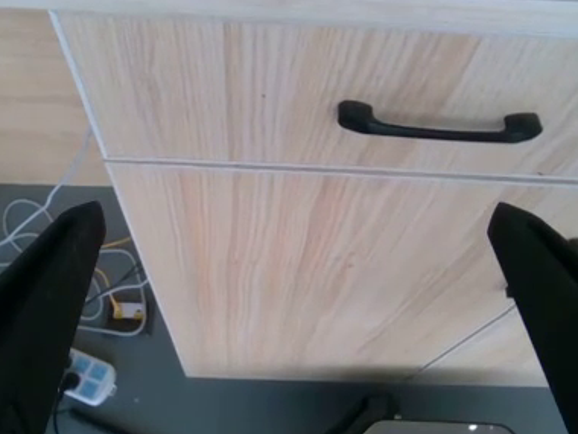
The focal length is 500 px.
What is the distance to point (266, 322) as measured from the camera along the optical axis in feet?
2.125

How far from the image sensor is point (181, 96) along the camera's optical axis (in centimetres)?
29.7

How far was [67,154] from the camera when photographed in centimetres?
100.8

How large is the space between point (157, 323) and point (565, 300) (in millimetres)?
969

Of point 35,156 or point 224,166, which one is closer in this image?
point 224,166

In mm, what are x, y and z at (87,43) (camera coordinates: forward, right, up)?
(261, -105, 90)

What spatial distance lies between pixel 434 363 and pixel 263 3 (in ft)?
2.394

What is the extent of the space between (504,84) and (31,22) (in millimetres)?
719

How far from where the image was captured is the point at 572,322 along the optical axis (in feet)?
0.328

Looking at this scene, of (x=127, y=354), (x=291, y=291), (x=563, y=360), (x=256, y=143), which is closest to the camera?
(x=563, y=360)

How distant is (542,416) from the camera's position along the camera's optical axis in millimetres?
1017

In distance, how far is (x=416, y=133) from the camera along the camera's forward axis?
307 millimetres

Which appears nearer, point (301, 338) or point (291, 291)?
point (291, 291)

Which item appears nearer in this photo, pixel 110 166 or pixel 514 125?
pixel 514 125

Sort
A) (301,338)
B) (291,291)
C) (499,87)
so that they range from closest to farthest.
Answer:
(499,87) < (291,291) < (301,338)

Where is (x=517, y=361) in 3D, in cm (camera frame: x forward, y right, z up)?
(84.5, 37.7, -23.9)

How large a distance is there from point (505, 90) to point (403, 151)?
2.87 inches

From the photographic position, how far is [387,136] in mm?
309

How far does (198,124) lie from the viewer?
31.9 centimetres

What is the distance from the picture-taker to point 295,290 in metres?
0.556

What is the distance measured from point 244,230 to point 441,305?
291mm

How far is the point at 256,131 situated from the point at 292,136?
0.078 ft

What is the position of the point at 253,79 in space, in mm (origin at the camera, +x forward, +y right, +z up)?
(288, -20, 77)
